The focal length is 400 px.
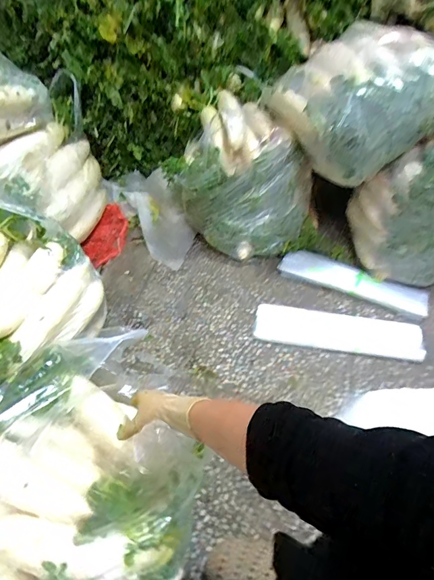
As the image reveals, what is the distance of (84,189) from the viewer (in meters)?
1.097

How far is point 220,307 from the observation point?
1.088 m

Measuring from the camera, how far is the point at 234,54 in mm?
1148

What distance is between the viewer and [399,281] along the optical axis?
3.508ft

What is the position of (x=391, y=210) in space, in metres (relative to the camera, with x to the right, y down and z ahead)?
(0.439, -0.199, 0.996)

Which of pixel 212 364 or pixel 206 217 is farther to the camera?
pixel 206 217

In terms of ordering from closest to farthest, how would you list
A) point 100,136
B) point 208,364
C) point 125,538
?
point 125,538 < point 208,364 < point 100,136

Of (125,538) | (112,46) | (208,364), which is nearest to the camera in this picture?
(125,538)

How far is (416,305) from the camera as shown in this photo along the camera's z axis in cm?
105.0

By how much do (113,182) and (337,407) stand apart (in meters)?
0.998

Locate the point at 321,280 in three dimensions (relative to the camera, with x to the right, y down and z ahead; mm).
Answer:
(293, -28, 1113)

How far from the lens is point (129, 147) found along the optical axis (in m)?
1.282

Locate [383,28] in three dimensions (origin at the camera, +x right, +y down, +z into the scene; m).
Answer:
(0.406, -0.635, 0.955)

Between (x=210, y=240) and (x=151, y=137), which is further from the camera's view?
(x=151, y=137)

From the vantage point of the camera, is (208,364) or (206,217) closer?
(208,364)

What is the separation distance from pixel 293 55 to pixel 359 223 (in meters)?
0.528

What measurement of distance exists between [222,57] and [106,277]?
73.8cm

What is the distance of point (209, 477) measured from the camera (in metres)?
0.821

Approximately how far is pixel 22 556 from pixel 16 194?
2.431 feet

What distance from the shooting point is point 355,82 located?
896 millimetres

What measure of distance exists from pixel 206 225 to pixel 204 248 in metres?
0.078

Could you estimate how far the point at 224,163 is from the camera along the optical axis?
1027 mm

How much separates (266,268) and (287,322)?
0.664 feet
